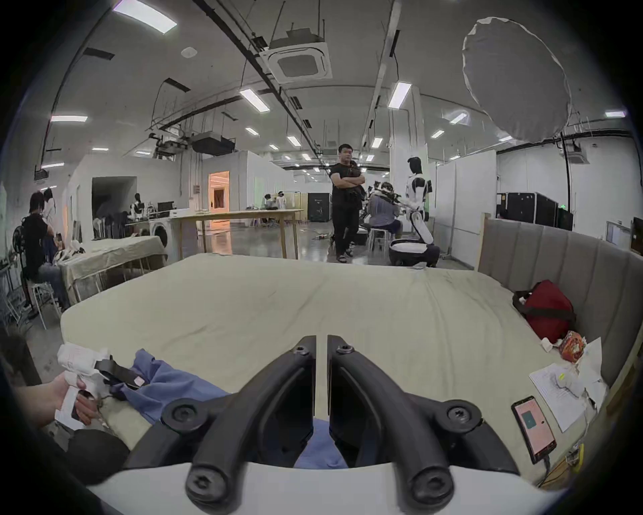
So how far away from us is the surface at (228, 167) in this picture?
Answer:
around 6.379 m
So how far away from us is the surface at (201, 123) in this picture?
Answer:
around 5.382 m
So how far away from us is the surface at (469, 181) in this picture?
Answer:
around 2.260 m
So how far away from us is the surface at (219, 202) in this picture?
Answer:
around 7.094 m
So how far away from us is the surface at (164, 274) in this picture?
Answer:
around 0.859 m
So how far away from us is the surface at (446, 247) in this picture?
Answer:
around 3.074 m
